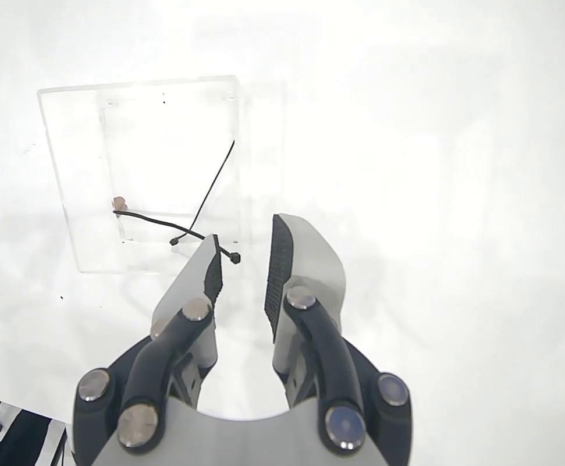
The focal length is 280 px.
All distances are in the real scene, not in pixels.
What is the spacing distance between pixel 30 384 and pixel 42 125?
0.23 metres

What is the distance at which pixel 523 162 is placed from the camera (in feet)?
0.55

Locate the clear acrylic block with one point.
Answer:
[63, 148]

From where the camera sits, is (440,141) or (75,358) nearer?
(440,141)

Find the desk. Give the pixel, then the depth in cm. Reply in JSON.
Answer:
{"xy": [412, 89], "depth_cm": 15.3}

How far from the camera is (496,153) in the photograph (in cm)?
16.5

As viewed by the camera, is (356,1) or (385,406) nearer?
(385,406)

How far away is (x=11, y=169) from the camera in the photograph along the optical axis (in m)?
0.16

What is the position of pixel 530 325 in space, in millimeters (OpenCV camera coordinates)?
(170, 65, 203)

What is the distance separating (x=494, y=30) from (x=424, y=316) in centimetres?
17.4

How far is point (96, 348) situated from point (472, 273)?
280 mm

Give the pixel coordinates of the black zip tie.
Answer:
(174, 226)

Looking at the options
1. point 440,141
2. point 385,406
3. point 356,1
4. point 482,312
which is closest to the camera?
point 385,406

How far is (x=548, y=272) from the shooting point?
190mm

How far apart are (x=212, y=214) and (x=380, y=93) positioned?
0.392 feet

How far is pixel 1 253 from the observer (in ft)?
0.59

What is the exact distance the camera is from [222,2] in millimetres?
135

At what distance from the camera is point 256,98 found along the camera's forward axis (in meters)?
0.15

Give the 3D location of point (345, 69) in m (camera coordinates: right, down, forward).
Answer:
(0.033, -0.085, 0.148)

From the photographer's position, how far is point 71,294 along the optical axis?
19.3cm
